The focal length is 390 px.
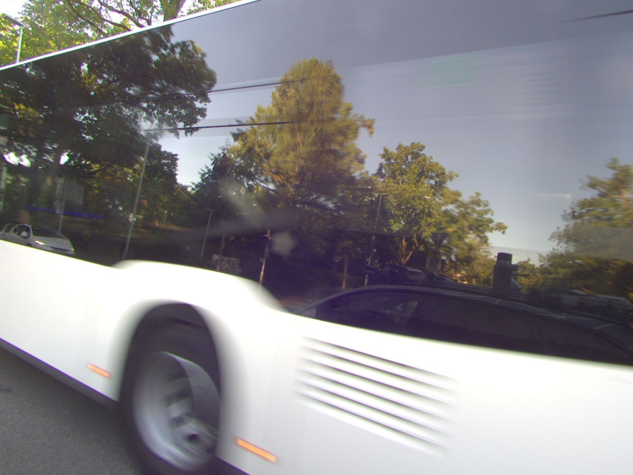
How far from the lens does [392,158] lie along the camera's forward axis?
5.41ft

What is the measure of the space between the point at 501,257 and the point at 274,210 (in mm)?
1273

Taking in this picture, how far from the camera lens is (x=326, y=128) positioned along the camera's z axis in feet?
6.16

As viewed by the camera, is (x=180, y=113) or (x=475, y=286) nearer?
(x=475, y=286)

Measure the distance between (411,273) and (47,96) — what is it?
11.8 feet

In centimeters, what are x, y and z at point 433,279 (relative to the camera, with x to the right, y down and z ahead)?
(45, 16, 149)

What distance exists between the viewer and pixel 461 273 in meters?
1.42

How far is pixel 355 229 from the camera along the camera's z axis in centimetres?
174

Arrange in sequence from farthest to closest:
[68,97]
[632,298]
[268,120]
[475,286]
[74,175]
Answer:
[74,175]
[68,97]
[268,120]
[475,286]
[632,298]

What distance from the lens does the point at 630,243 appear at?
1.31 meters

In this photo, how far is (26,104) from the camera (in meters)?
3.60

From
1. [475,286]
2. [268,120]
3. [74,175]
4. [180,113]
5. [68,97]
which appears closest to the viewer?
[475,286]

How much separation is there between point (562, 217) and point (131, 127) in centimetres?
486

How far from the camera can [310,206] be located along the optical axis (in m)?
2.63

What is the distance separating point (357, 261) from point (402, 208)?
0.29 meters

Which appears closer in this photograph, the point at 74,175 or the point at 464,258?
the point at 464,258

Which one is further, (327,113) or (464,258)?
(327,113)

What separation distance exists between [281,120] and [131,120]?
3.50 m

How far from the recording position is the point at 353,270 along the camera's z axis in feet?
5.46

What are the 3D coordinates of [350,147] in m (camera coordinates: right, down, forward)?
(0.16, -0.39, 1.78)

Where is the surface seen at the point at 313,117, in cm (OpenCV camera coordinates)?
(-1, -57, 195)

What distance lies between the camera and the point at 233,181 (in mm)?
5570

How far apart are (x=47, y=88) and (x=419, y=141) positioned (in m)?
3.39
